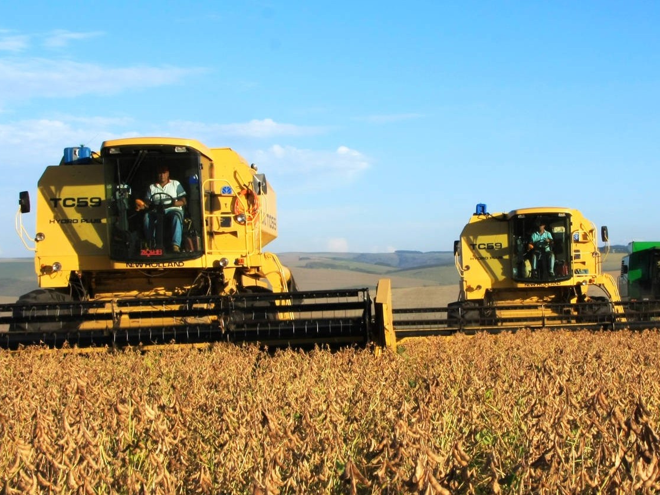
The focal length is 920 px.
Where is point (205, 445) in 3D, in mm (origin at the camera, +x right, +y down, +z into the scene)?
(-454, 724, 3380)

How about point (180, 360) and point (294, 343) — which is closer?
point (180, 360)

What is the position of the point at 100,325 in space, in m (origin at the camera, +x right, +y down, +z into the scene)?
(-2.20, 0.75, 8.91)

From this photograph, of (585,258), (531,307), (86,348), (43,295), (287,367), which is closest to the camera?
(287,367)

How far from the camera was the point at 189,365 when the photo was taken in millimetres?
5918

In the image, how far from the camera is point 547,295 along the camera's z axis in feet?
48.9

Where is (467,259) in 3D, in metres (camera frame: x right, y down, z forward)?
(2.32, 0.21, 15.40)

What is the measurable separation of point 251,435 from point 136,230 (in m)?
6.33

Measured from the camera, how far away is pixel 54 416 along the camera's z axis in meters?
4.04

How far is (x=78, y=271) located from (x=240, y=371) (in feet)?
14.6

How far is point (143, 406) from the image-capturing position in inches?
151

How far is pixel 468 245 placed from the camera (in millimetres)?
15462

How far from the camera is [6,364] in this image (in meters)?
6.47

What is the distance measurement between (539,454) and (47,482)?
1.34 metres

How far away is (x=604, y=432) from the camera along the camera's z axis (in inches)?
118

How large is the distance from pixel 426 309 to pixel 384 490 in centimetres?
715

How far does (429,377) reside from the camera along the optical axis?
522cm

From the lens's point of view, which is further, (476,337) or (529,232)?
(529,232)

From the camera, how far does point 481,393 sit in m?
4.61

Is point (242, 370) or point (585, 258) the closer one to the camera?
point (242, 370)

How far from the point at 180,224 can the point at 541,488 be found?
761cm

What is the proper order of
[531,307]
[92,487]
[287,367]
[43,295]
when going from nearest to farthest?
1. [92,487]
2. [287,367]
3. [43,295]
4. [531,307]

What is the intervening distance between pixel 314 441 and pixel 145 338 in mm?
4420
